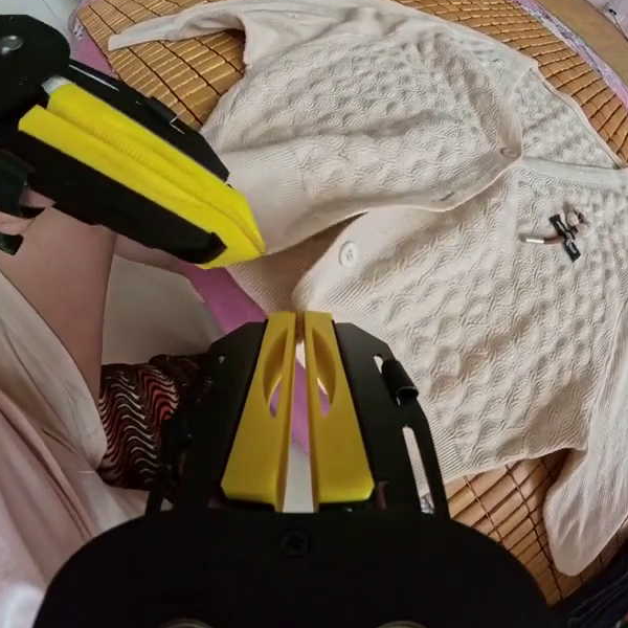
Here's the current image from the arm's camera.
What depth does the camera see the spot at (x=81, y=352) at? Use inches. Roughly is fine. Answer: 10
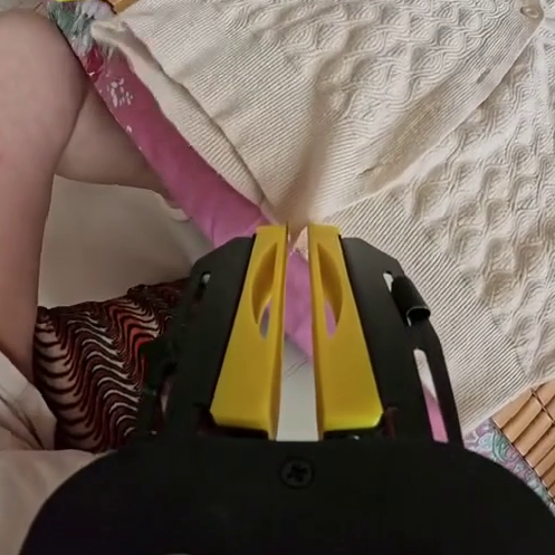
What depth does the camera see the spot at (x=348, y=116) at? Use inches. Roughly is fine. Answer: 7
